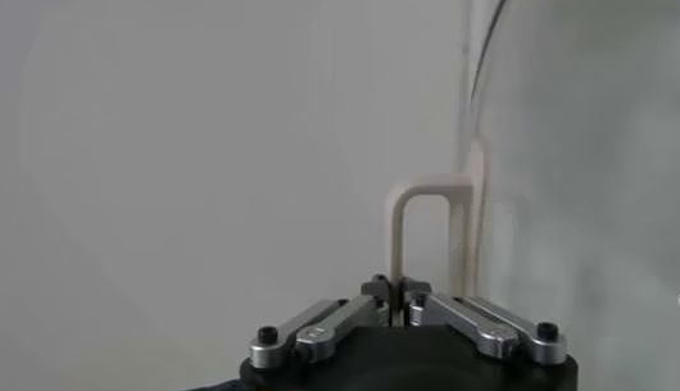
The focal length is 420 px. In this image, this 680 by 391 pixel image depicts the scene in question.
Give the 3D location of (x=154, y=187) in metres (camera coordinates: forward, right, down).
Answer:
(0.620, -0.262, -0.011)

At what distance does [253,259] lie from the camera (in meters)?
0.640

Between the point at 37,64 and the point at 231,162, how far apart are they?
0.921 feet

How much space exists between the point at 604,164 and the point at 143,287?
2.108 feet

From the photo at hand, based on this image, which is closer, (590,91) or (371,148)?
(590,91)

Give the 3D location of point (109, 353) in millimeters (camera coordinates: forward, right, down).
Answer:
(694, -362, 248)

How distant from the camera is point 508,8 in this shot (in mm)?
384

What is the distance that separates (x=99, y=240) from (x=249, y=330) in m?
0.258

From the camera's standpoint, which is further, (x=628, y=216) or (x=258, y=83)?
(x=258, y=83)

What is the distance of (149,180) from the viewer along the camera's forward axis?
0.617m

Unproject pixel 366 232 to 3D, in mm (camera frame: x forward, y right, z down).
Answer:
(620, 40, 54)

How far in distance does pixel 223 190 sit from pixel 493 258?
379 mm

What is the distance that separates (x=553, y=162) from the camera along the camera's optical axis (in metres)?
0.296

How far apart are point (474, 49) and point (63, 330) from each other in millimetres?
735

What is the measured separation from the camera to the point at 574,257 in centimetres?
26.8

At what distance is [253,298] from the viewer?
657mm

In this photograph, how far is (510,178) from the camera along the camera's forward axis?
1.280 feet

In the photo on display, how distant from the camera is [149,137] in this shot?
60.1 cm

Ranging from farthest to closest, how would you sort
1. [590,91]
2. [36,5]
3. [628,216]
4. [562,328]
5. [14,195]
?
[14,195], [36,5], [562,328], [590,91], [628,216]

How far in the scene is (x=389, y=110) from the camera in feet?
1.879

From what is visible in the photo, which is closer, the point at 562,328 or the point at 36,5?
the point at 562,328

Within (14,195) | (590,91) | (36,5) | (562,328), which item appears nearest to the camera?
(590,91)

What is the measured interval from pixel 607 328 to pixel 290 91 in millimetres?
462
